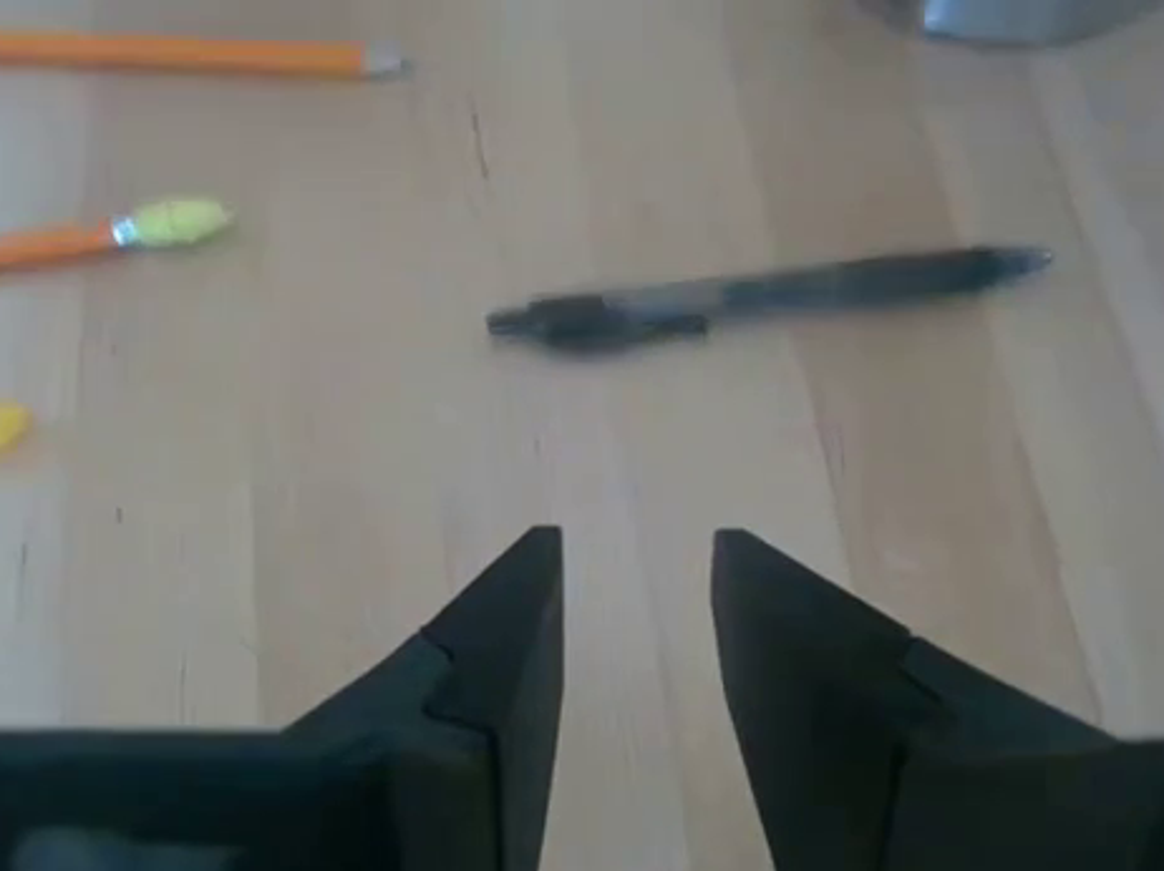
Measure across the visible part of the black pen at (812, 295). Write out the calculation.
Real size ≈ 13.5 cm
Opposite edges: (495, 334), (1043, 268)
Apparent size = √((1043 - 495)² + (334 - 268)²) = 552 px
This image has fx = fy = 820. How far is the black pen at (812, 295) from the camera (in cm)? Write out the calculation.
Depth = focal length · real size / apparent size = 820 · 13.5 / 552 = 20.1 cm
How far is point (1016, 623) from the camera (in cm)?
17.7
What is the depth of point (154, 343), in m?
0.208
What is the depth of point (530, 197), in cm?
21.4
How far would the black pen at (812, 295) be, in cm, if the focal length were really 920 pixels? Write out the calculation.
Depth = focal length · real size / apparent size = 920 · 13.5 / 552 = 22.5 cm
